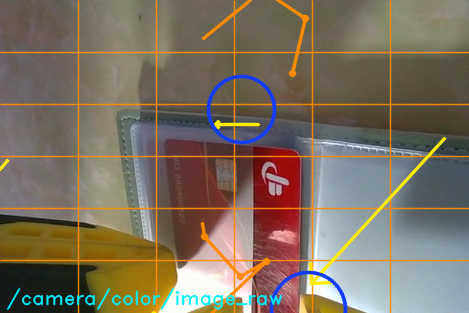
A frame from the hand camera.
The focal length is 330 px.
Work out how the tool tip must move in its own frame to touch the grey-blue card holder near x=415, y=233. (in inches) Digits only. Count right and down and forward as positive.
1.5, -1.0, 0.1
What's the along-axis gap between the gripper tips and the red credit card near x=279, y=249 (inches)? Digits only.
0.8
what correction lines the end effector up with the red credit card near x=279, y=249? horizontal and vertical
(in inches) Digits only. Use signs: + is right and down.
0.1, -0.3
